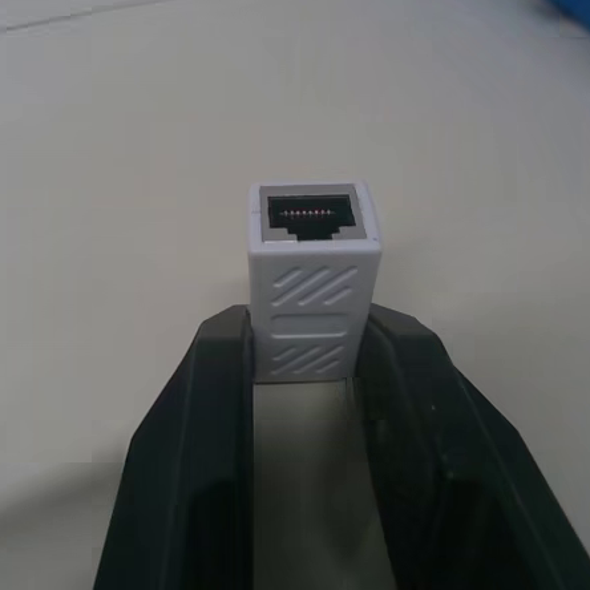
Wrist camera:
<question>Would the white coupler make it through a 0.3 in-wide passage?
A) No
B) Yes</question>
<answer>A</answer>
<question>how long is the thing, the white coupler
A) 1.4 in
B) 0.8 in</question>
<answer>A</answer>
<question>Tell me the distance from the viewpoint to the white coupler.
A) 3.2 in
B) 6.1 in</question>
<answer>A</answer>
